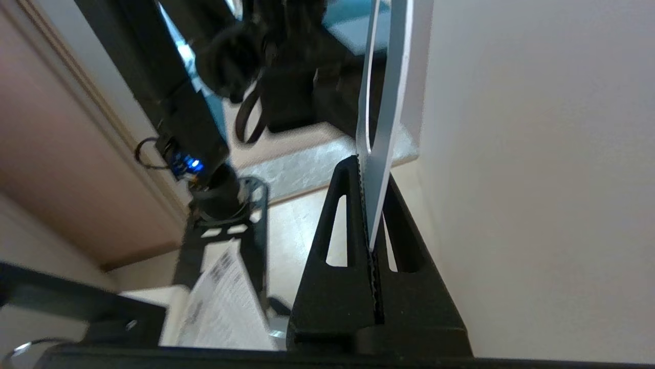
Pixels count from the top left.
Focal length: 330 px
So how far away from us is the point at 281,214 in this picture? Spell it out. one hundred twenty-six centimetres
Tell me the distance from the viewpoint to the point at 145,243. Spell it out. one hundred thirteen centimetres
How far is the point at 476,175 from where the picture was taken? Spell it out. seventy centimetres
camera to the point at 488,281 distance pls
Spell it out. seventy centimetres
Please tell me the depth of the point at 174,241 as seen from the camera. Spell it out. one hundred sixteen centimetres
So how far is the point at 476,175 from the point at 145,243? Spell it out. one hundred six centimetres
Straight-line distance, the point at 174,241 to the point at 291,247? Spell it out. forty-two centimetres
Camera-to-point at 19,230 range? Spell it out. eighty-eight centimetres
